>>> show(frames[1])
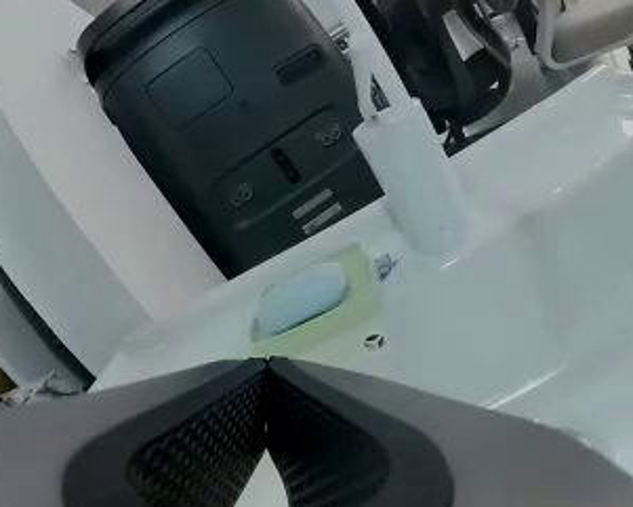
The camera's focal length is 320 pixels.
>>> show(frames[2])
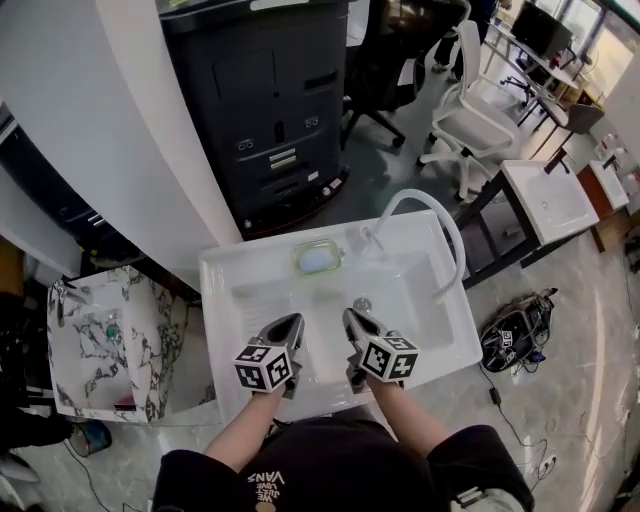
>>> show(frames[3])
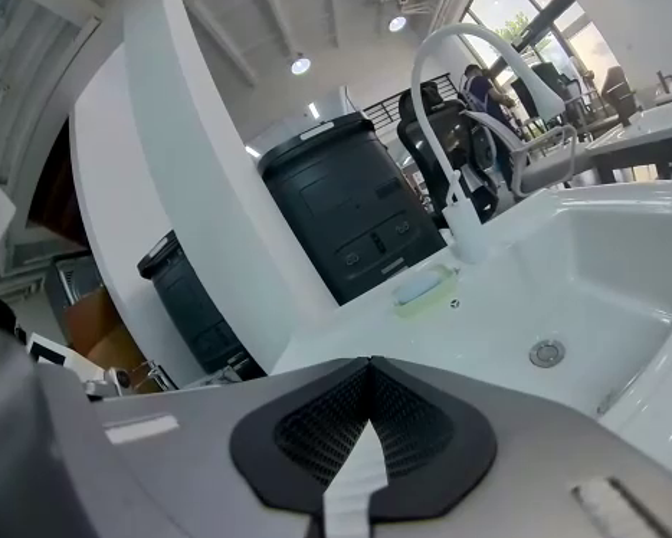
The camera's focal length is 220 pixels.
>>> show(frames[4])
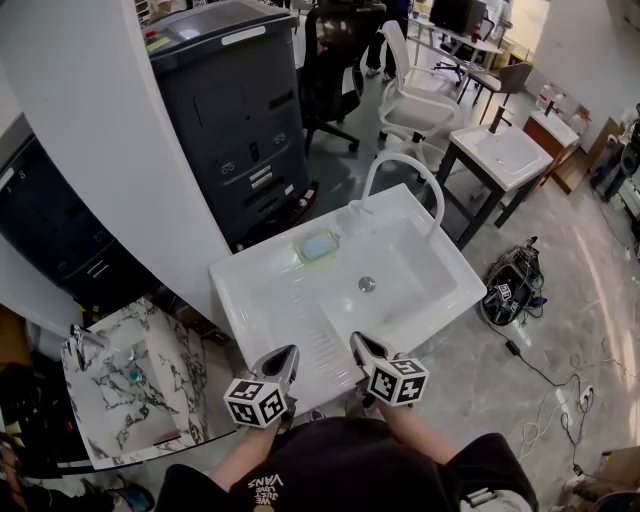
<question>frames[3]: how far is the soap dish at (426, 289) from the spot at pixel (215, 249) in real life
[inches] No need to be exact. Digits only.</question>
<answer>19</answer>
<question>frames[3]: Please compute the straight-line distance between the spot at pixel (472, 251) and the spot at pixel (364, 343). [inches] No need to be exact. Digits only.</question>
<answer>10</answer>
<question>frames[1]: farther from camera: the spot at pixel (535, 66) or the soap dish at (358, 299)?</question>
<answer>spot at pixel (535, 66)</answer>
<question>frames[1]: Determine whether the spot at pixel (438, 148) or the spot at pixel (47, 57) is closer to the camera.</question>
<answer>spot at pixel (438, 148)</answer>
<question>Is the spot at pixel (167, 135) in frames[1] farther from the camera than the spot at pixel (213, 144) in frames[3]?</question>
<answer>Yep.</answer>
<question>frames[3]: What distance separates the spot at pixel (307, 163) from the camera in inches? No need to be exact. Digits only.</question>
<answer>30</answer>
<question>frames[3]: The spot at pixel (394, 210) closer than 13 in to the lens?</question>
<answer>Nope.</answer>
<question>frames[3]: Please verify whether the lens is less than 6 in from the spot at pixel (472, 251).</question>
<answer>Nope.</answer>
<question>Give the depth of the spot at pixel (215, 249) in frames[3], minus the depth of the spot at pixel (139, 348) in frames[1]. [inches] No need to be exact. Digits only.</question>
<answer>5</answer>
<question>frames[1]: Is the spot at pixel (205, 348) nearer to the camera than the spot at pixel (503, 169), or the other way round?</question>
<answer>spot at pixel (503, 169)</answer>
